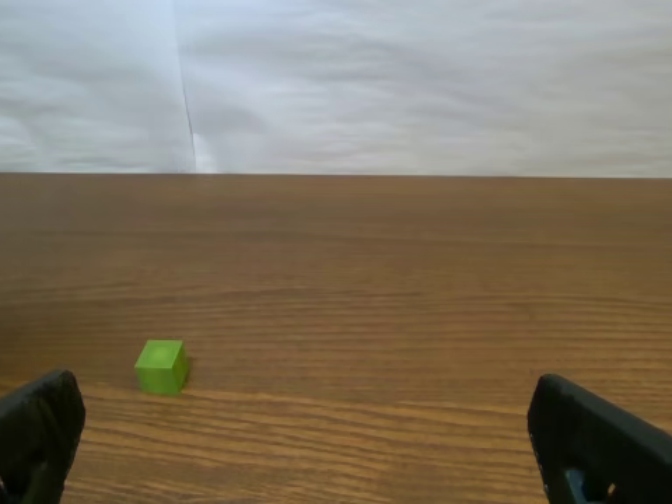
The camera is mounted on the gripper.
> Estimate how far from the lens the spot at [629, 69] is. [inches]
~21.7 inches
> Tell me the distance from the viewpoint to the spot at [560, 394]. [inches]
~3.6 inches
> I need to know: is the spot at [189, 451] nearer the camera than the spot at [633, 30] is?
yes
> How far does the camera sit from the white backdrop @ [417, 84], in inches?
~22.5 inches
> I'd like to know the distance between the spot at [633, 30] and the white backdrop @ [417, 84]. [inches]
~9.2 inches
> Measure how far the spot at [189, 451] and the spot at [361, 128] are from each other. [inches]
~17.9 inches
